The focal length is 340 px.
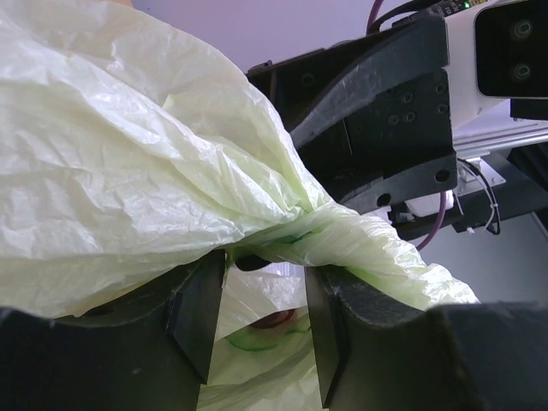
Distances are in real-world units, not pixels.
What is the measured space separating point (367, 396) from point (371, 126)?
0.419 ft

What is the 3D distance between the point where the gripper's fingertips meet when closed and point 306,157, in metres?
0.050

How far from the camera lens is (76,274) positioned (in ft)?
0.292

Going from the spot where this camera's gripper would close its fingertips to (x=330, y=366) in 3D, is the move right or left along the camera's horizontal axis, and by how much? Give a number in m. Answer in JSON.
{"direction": "right", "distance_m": 0.021}

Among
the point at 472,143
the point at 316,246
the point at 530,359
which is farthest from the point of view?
the point at 472,143

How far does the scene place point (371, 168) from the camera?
169 mm

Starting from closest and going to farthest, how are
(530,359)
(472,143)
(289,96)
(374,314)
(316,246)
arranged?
(530,359) < (374,314) < (316,246) < (289,96) < (472,143)

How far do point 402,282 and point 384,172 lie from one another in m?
0.078

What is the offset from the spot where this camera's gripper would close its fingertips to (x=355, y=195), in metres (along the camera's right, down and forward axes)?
(0.044, -0.023, 0.010)

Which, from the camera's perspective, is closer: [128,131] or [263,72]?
[128,131]

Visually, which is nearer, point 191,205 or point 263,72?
point 191,205

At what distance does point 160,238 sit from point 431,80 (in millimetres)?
140

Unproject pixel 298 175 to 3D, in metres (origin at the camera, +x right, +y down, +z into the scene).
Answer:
(0.007, -0.011, 0.112)

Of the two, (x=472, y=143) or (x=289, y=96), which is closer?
(x=289, y=96)

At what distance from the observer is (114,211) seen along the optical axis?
0.086 metres

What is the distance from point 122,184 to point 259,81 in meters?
0.099

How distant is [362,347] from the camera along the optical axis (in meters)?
0.060

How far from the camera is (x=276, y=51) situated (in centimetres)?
61.6

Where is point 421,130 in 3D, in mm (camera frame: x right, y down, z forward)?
(72, -40, 165)

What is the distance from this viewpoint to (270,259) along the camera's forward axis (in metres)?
0.133

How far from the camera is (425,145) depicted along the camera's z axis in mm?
169

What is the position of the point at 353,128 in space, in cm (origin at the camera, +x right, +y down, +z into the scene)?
(3.7, -4.0, 16.3)

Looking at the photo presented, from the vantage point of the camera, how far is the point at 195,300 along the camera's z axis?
10.4 centimetres

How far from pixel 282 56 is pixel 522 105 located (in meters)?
0.530

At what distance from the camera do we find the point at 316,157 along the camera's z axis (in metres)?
0.167

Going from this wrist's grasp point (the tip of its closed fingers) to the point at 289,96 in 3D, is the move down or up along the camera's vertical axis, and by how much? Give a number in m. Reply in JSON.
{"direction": "up", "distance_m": 0.070}

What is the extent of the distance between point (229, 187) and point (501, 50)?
148 mm
